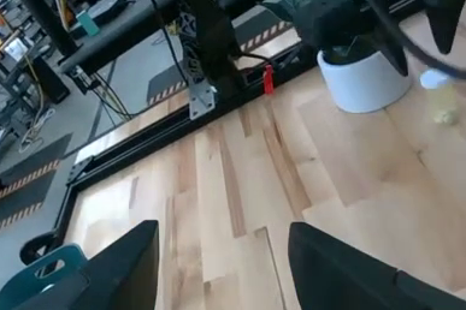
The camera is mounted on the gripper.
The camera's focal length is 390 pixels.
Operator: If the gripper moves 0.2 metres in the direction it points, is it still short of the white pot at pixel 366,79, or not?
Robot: yep
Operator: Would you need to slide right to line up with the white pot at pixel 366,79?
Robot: yep
